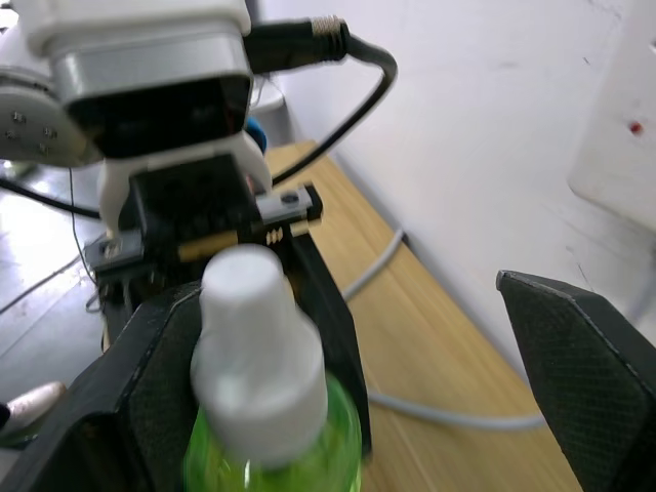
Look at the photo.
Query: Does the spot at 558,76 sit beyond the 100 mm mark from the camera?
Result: yep
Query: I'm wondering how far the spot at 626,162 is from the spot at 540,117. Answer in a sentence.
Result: The 3D distance between the spot at 540,117 and the spot at 626,162 comes to 8.3 cm.
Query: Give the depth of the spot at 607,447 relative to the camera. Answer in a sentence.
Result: The range from the camera to the spot at 607,447 is 6.4 cm.
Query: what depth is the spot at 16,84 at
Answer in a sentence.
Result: Measured from the camera, the spot at 16,84 is 16.1 cm away.
